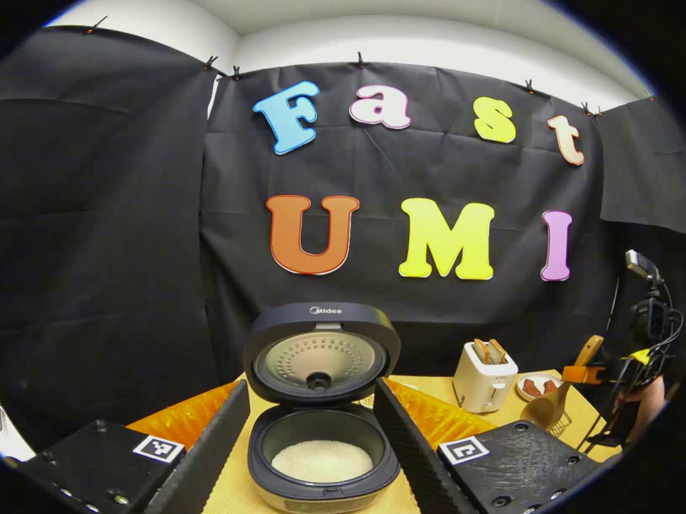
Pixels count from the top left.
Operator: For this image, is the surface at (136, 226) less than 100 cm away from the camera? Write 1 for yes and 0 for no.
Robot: 1
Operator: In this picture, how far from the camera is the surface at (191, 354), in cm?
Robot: About 79.8 cm.
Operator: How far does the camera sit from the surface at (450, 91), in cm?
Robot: About 78.4 cm.
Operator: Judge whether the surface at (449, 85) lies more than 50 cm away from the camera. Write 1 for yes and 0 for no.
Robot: 1
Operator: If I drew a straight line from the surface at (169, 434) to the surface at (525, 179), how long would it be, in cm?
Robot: About 109.2 cm.
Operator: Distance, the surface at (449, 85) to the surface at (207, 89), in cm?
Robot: About 94.7 cm.
